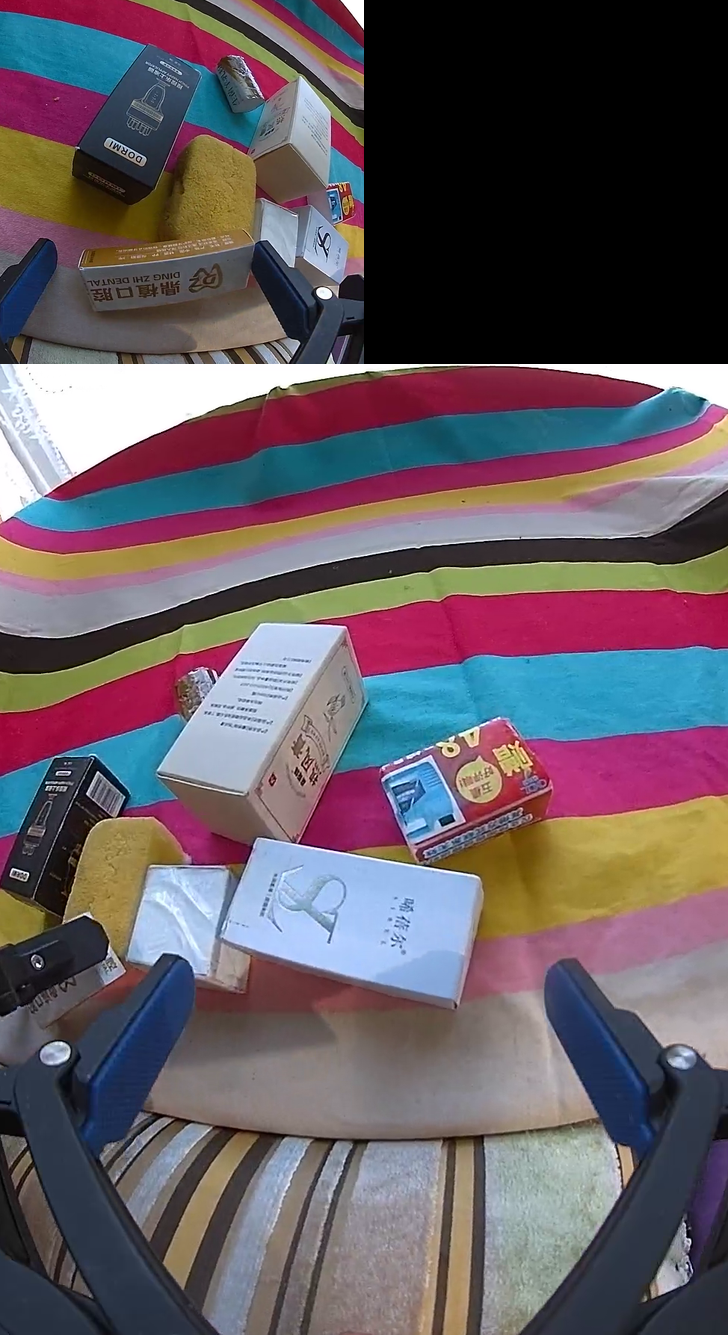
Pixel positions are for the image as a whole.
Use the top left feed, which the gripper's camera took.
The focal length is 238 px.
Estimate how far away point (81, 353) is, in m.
0.100
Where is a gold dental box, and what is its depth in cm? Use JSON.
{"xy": [165, 276], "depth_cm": 9.6}
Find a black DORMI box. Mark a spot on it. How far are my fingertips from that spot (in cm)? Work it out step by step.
Where the fingertips would meet: at (152, 234), depth ≈ 13.1 cm
Black DORMI box: at (137, 121), depth ≈ 10.7 cm
Ahead = object depth − fingertip depth = 10.7 − 13.1 = -2.4 cm
Right of the fingertips ≈ -0.7 cm
Down from the fingertips ≈ -5.8 cm
Straight-line distance = √(ahead² + right² + down²) = √((-2.4)² + (-0.7)² + (-5.8)²) = 6.3 cm
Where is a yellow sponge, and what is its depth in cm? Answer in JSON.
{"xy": [209, 193], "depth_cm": 12.1}
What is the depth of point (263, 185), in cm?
17.1
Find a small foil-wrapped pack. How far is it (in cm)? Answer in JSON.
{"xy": [236, 83], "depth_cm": 17.4}
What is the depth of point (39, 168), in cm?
12.2
